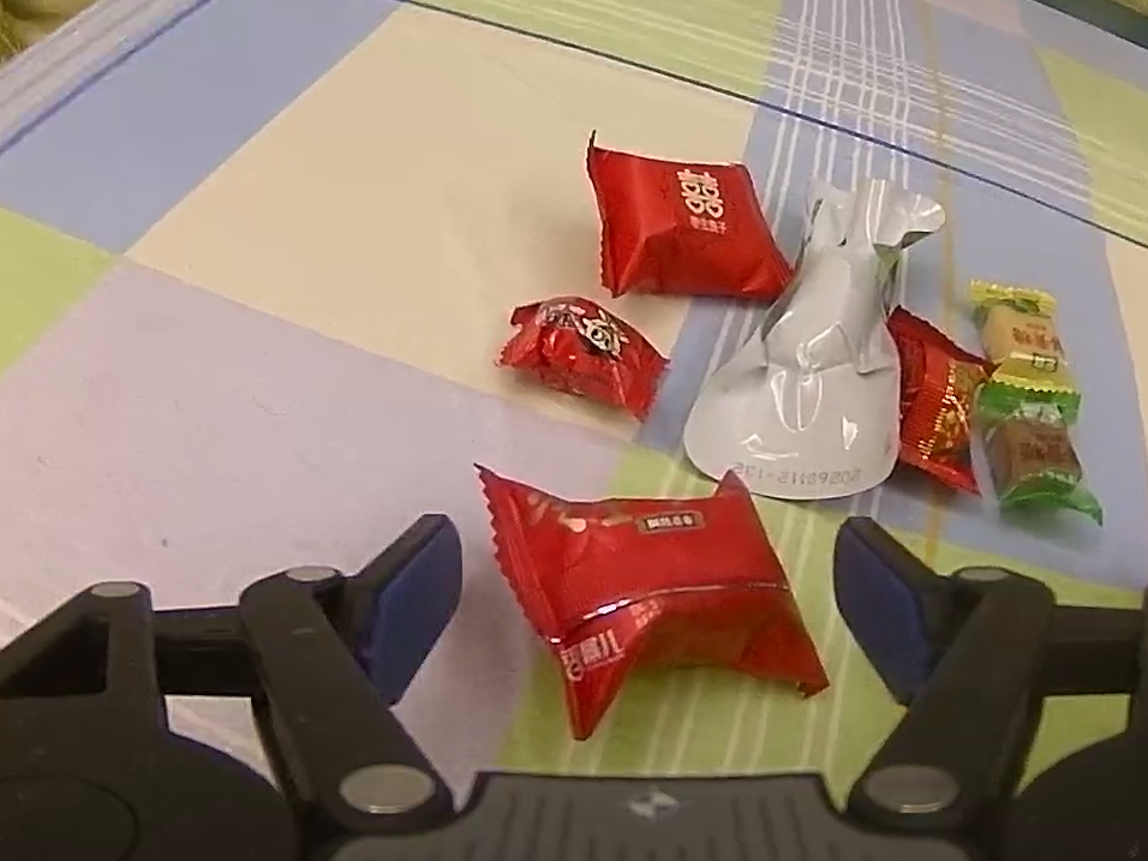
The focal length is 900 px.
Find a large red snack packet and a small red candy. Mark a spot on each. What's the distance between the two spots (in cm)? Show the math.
Large red snack packet: pixel (623, 581), depth ≈ 14.9 cm
Small red candy: pixel (569, 342), depth ≈ 20.7 cm
Offset in the image plane ≈ 4.2 cm
Depth offset = 20.7 - 14.9 = 5.8 cm
Total distance = √(offset in the image plane² + depth offset²) = √(4.2² + 5.8²) = 7.2 cm
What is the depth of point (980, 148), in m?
0.35
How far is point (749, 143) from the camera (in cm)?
31.7
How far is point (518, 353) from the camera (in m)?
0.21
